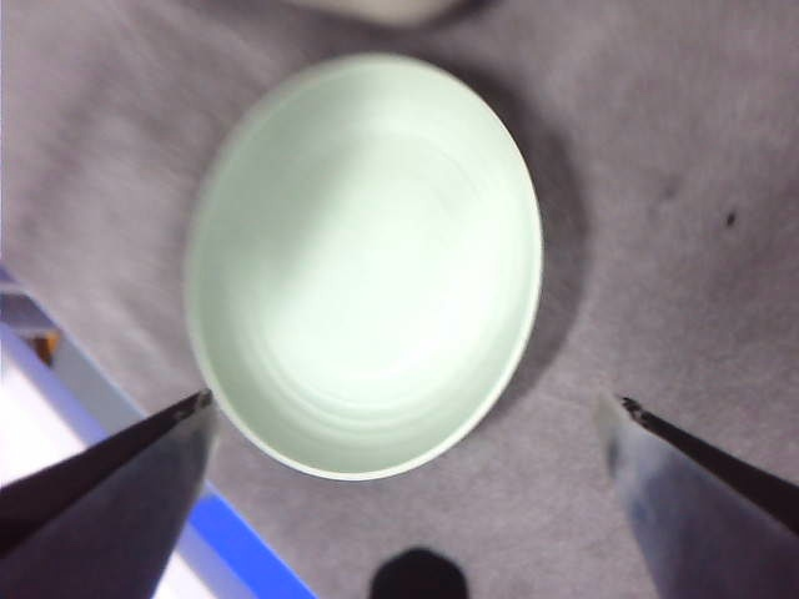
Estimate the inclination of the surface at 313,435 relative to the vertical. 54°
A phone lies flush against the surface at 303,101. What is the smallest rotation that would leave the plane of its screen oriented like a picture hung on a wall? 54°
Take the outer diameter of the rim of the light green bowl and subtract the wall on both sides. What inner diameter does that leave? 191 mm
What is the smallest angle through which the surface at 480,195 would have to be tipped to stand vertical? 71°
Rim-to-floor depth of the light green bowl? 22 mm
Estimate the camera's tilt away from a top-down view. 30°
